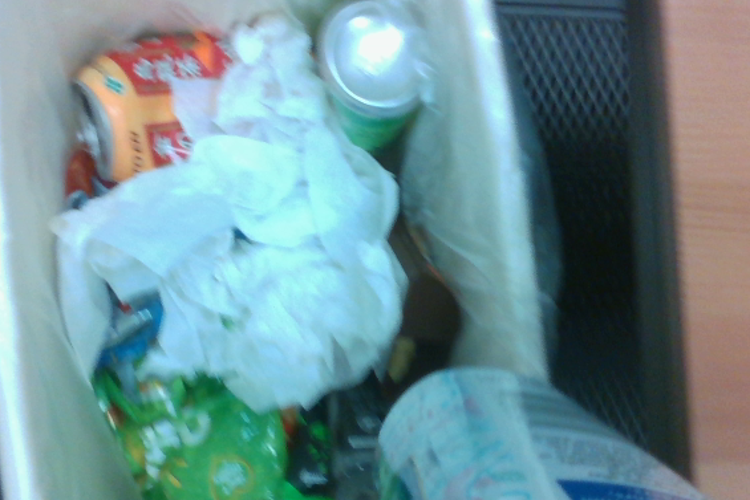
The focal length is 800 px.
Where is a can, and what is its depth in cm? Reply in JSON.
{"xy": [132, 130], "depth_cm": 42.9}
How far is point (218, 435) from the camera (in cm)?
42.8
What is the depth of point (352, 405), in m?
0.422
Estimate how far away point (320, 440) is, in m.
0.429
